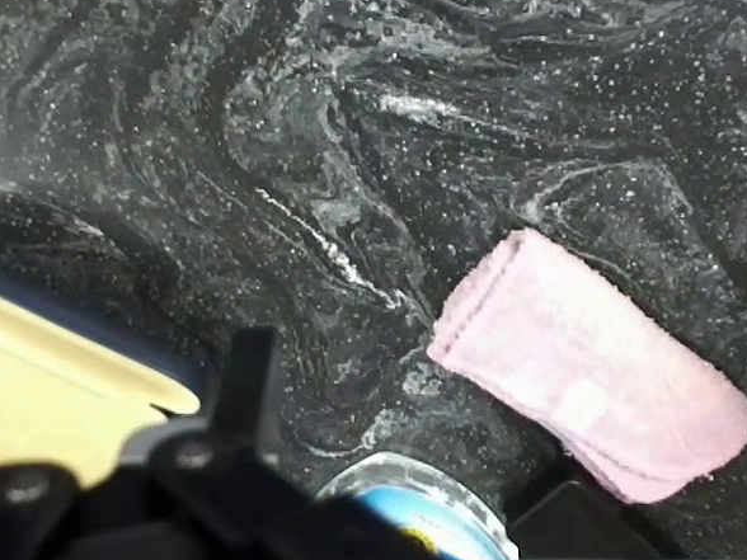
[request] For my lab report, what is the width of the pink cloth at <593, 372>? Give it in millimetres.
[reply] Looks like 74 mm.
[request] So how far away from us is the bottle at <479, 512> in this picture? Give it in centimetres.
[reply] 47.5 cm from the camera.
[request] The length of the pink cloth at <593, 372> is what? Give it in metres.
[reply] 0.152 m end to end.
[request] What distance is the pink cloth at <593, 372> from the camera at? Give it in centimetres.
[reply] 43.7 cm.
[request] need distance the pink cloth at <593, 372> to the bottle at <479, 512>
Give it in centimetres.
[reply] I get 9.8 cm.
